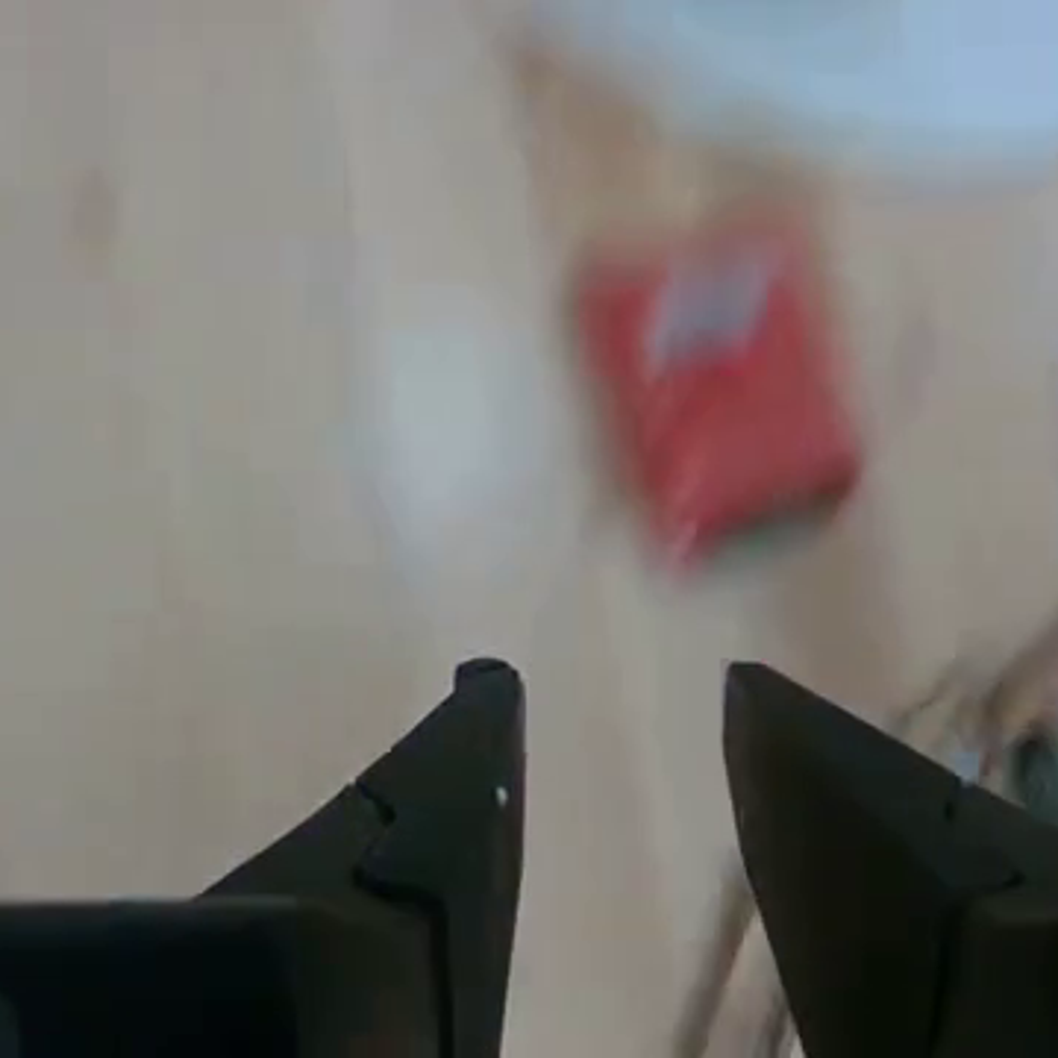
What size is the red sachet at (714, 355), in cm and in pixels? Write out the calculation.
Real size ≈ 7.3 cm
Endpoints: (677, 235), (768, 524)
Size in the image = √((768 - 677)² + (524 - 235)²) = 303 px
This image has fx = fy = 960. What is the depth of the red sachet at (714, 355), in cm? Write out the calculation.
Distance from the camera = focal length · real size / size in the image = 960 · 7.3 / 303 = 23.1 cm
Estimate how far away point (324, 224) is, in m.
0.199
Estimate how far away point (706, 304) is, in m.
0.230
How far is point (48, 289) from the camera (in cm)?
18.0
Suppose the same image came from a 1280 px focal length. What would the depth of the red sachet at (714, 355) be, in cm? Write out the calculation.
Distance from the camera = focal length · real size / size in the image = 1280 · 7.3 / 303 = 30.8 cm
